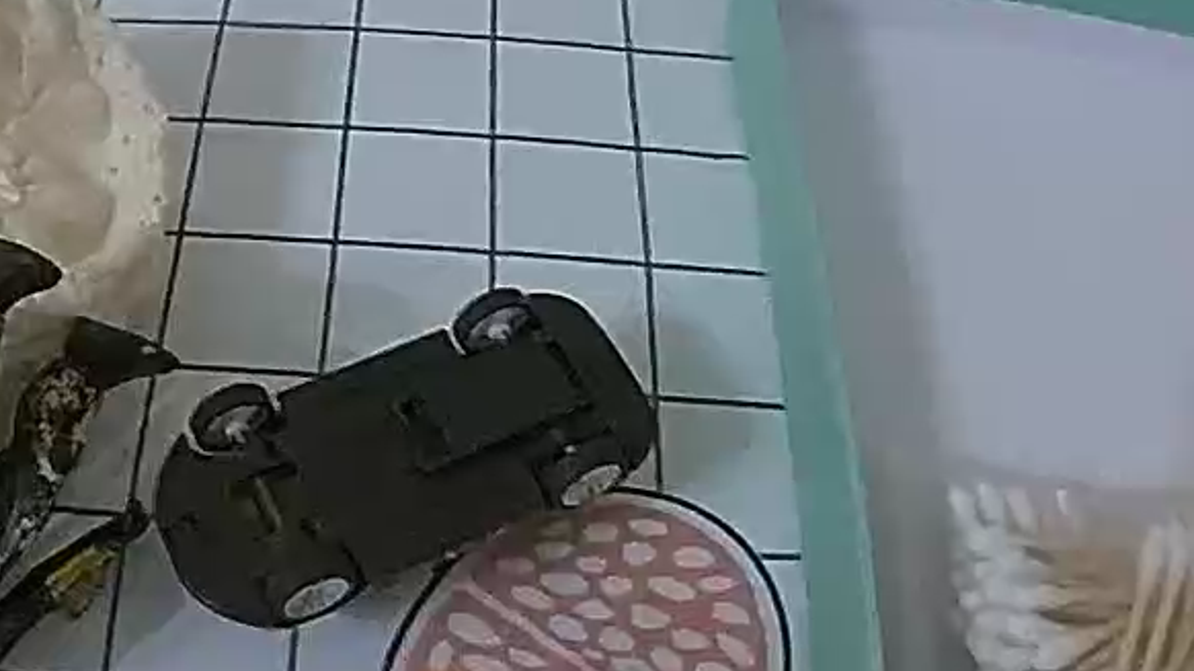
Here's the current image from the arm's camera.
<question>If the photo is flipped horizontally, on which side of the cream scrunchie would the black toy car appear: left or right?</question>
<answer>left</answer>
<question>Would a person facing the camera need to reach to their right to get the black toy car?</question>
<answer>yes</answer>
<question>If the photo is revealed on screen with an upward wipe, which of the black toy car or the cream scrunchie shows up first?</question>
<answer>the black toy car</answer>
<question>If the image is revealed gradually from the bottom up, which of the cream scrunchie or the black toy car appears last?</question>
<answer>the cream scrunchie</answer>
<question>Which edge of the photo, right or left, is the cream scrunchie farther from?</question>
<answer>right</answer>
